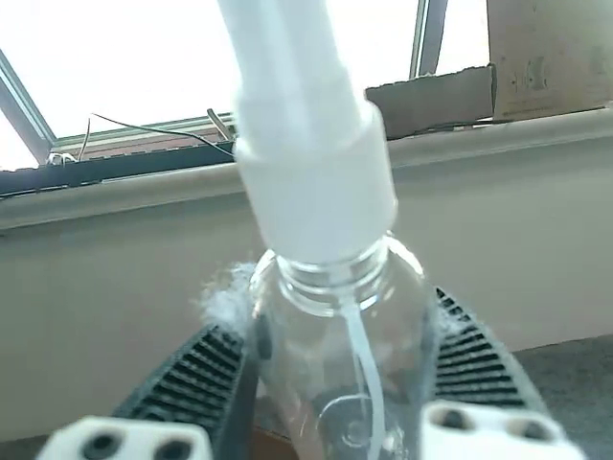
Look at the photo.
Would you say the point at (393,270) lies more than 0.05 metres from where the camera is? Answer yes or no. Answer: Yes.
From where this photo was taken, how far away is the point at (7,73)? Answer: About 74.7 centimetres.
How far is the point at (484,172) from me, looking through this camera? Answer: About 46.1 centimetres.
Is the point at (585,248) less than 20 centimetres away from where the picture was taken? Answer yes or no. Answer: No.
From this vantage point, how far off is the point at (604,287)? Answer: About 48.1 centimetres.
